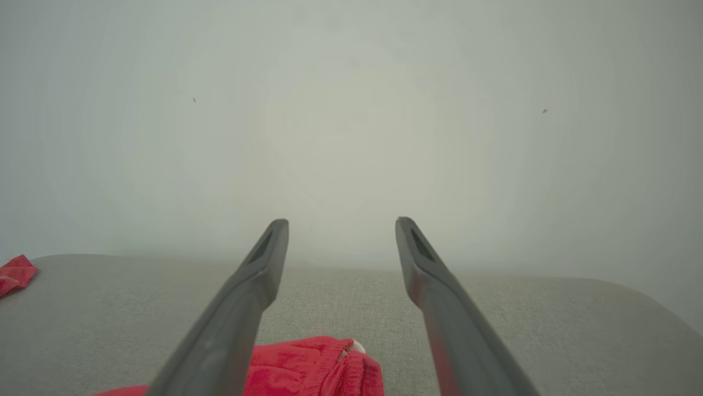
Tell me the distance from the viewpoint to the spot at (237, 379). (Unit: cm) 6.5 centimetres
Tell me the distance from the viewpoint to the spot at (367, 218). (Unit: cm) 52.1 centimetres
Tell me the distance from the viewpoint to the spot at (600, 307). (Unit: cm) 31.5 centimetres
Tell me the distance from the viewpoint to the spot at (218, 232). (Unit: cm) 59.8 centimetres
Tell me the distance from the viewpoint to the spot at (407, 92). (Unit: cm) 42.7 centimetres
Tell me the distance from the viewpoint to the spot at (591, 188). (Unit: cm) 43.1 centimetres
